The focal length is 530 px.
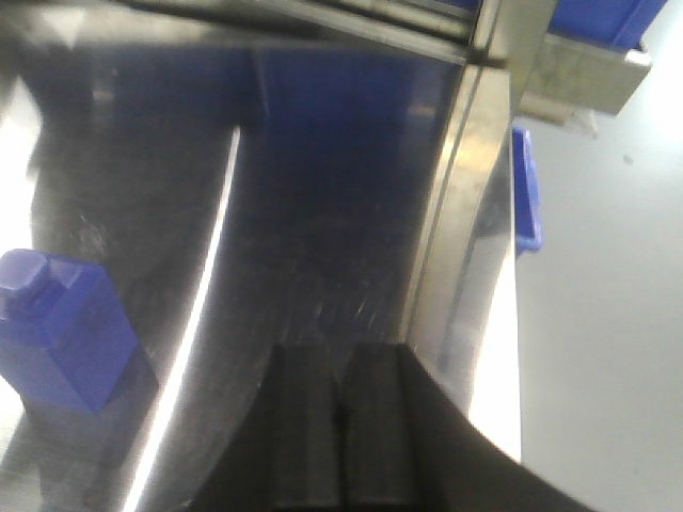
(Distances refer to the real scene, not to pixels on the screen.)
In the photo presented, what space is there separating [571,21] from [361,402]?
1.886 ft

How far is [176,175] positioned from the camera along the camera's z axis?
0.380 meters

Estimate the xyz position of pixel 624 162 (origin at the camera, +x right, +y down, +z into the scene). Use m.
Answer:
(0.854, -0.232, 1.610)

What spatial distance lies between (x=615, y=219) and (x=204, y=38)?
1.287 m

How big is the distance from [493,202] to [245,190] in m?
0.181

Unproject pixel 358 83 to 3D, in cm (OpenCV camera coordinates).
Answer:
(1.5, -14.1, 47.9)

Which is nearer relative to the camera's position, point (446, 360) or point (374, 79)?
point (446, 360)

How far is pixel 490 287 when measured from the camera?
34.0cm

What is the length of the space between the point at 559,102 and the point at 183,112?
407 mm

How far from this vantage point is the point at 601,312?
123.3 cm

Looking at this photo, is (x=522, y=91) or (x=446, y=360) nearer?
(x=446, y=360)

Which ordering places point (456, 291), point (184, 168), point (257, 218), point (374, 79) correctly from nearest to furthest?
point (456, 291), point (257, 218), point (184, 168), point (374, 79)

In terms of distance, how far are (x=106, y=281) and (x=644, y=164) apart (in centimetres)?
172.4

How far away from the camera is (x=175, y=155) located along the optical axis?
0.394m

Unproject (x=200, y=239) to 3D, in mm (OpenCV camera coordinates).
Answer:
(-91, 0, 343)

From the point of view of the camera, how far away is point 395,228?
1.199 feet

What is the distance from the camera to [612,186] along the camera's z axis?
5.029 feet

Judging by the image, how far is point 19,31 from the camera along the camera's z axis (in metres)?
0.482

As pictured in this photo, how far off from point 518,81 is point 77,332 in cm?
45.6

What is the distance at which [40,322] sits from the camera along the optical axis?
0.223m

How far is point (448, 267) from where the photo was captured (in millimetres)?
348

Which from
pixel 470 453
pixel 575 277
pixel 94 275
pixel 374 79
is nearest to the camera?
pixel 470 453

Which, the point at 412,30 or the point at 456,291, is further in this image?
the point at 412,30
